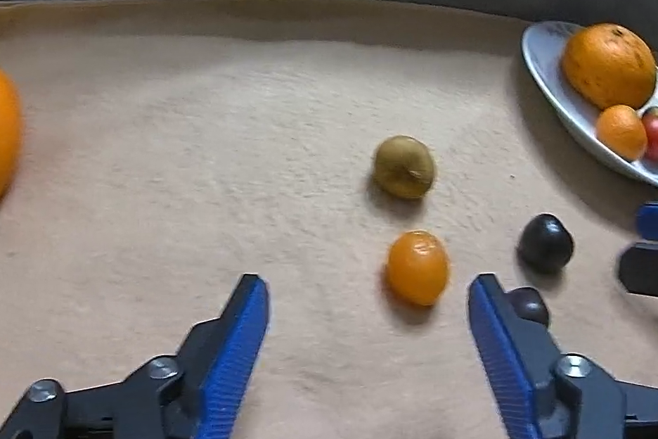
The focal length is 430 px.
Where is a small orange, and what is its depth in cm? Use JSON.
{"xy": [414, 267], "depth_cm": 15.7}
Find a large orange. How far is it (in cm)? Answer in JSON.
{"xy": [606, 60], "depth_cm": 24.9}
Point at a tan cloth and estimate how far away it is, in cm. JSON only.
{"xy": [200, 140], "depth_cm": 19.4}
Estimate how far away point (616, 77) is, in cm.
24.8
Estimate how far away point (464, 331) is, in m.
0.161
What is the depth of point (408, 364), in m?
0.148
